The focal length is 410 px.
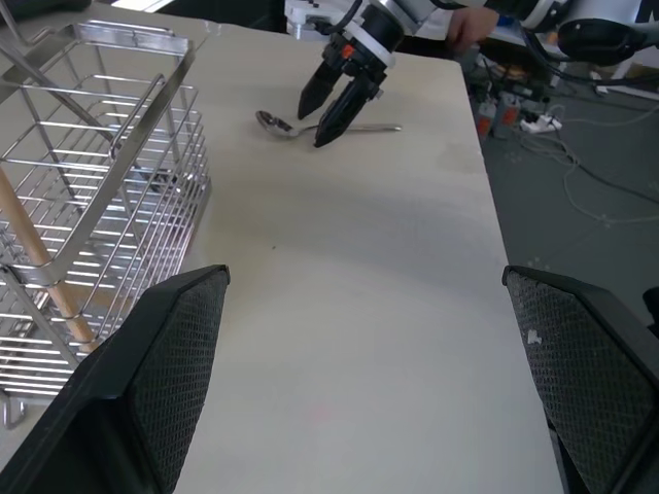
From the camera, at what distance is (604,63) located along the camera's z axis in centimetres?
36.1

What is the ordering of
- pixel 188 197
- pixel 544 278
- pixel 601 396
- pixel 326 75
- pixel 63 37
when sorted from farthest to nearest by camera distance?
pixel 326 75, pixel 188 197, pixel 63 37, pixel 544 278, pixel 601 396

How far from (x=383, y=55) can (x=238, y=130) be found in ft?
0.572

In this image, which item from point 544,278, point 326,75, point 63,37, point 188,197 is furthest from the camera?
point 326,75

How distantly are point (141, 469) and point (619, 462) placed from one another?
0.074m

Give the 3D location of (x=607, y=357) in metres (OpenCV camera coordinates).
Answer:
(0.045, 0.018, 0.065)

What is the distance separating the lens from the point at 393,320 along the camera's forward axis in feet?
0.999

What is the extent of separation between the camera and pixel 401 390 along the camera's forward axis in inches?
10.57

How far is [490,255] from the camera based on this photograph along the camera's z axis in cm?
36.3

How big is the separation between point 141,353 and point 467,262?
32.7cm

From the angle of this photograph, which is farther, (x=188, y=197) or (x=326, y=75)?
(x=326, y=75)

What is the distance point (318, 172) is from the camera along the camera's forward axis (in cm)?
41.8

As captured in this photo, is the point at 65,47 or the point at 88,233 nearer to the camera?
the point at 88,233

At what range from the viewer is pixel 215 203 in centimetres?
37.0

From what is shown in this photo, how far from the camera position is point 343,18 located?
15.40 inches

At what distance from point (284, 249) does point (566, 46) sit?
311 millimetres

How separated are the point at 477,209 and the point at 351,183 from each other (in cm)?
12.8

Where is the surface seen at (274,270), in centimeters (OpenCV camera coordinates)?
(-4.4, 1.9, 32.5)

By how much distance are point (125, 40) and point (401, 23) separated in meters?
0.245

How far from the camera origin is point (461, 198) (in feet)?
1.363

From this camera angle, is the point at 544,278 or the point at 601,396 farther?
the point at 544,278

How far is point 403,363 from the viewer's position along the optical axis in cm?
28.1

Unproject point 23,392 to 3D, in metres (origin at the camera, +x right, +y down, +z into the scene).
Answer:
(-0.174, 0.083, 0.228)
